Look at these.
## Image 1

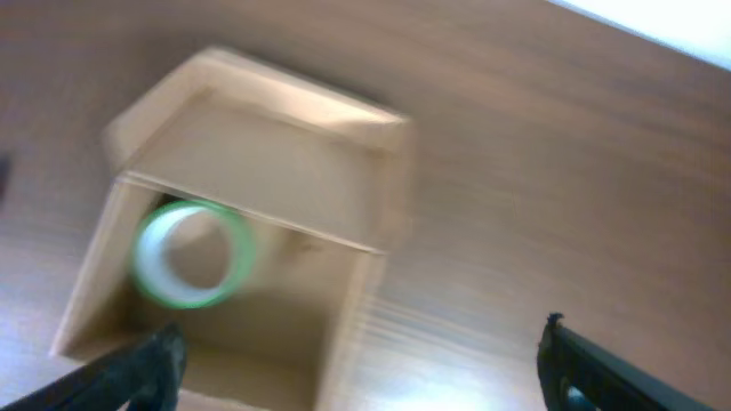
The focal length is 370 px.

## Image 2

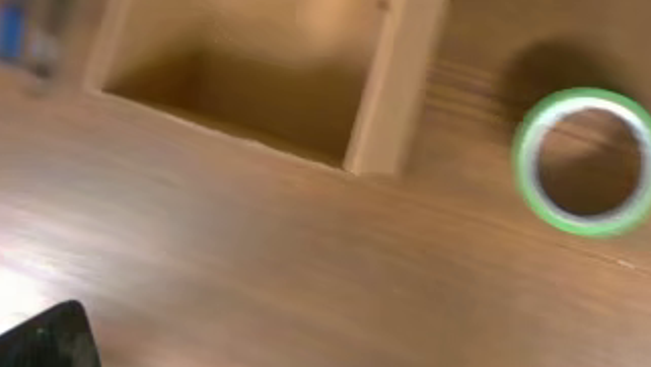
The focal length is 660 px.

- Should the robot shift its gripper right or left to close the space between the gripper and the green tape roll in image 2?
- right
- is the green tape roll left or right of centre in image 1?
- left
